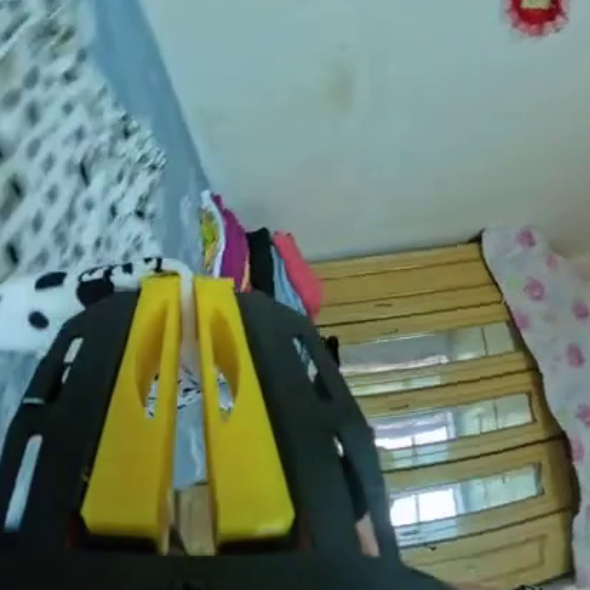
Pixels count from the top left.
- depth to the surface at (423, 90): 124.7 cm
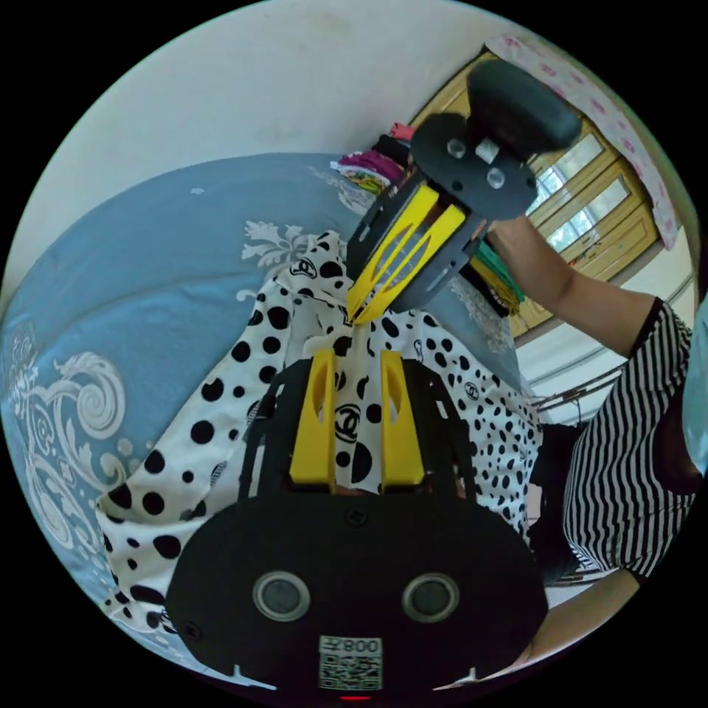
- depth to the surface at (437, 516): 4.6 cm
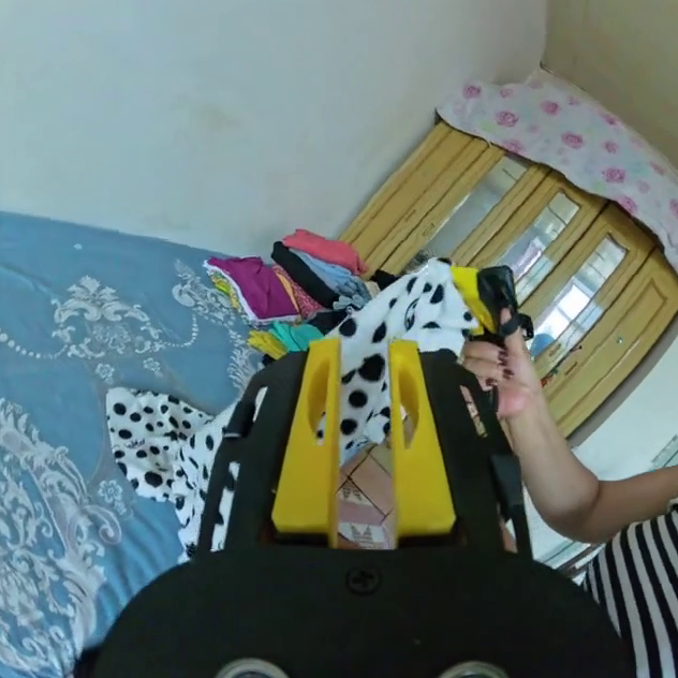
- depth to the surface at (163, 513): 39.1 cm
